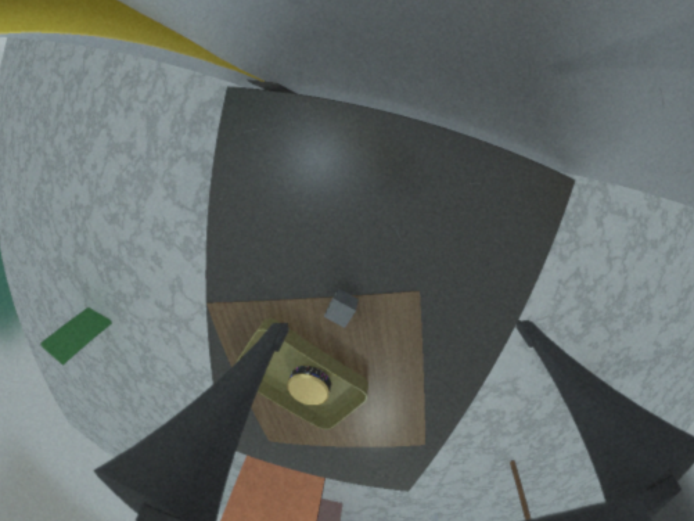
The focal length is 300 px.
Looking at this photo, is the cube seen at (341, 308) farther from the camera than the tray seen at (292, 360)?
Answer:
No
Give me the depth of the spot at pixel (97, 293). (Unit: cm)
Answer:
180.7
Say the depth of the can seen at (309, 385). (Unit: cm)
Answer:
54.2
am i right that the spot at pixel (286, 229) is further from camera than the spot at pixel (615, 198)
Answer:
No
quick q: the spot at pixel (424, 491) farther from cam than the spot at pixel (668, 268)?
Answer:
Yes
How far away from the viewer does the spot at pixel (496, 336) sit? (Unit: cm)
Answer:
49.2
How long would a straight line from the spot at pixel (424, 491) to the tray seen at (292, 360) be? (Unit: cm)
Answer:
248.8
Give the depth of the spot at pixel (315, 308) relative to the camera. (Unit: cm)
Answer:
52.1
